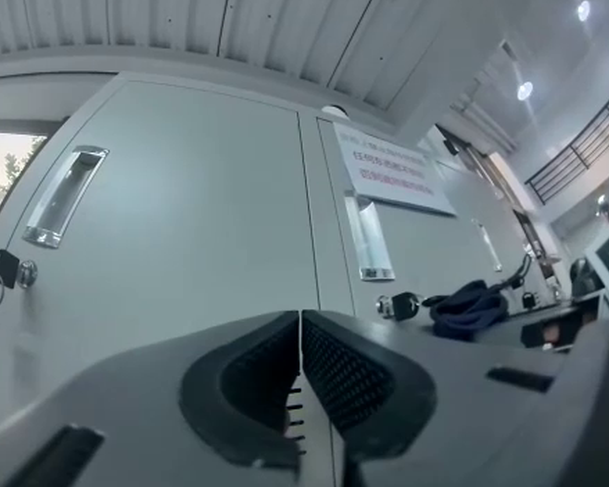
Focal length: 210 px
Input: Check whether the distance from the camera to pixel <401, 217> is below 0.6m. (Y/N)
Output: Y
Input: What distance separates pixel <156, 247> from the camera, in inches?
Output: 5.3
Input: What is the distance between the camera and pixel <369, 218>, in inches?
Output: 9.0
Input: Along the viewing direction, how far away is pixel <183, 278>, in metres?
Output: 0.135
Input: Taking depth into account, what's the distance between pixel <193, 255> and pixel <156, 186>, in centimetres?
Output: 7.3
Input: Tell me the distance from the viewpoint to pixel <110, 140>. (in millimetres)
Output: 147
